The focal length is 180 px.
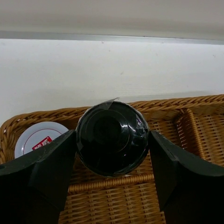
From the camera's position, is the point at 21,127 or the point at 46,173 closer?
the point at 46,173

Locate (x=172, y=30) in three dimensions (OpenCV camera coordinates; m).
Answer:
(0.140, -0.190, 0.417)

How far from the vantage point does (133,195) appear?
10.62 inches

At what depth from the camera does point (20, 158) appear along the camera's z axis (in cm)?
9.0

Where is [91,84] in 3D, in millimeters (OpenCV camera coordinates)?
(-39, -52, 344)

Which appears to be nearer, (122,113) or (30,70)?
(122,113)

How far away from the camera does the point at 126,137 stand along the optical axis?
0.130 meters

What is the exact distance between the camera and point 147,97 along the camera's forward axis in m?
0.343

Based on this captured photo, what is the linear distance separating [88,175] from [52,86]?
0.564 ft

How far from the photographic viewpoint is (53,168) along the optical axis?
3.89 inches

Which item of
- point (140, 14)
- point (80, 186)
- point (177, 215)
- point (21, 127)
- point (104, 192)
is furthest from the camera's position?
point (140, 14)

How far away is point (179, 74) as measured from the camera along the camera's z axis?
371 mm

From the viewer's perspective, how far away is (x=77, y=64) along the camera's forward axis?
358mm

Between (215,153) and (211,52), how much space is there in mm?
232

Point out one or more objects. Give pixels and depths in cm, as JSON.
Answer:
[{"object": "white-lidded jar", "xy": [38, 140], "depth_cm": 19.3}, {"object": "black-capped bottle", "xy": [111, 130], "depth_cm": 13.1}, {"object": "wicker tray", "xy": [206, 135], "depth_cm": 31.8}]

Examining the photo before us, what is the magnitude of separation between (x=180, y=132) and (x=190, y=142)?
3.0 cm

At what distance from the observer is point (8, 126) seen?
238mm

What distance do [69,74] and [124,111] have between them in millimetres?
239
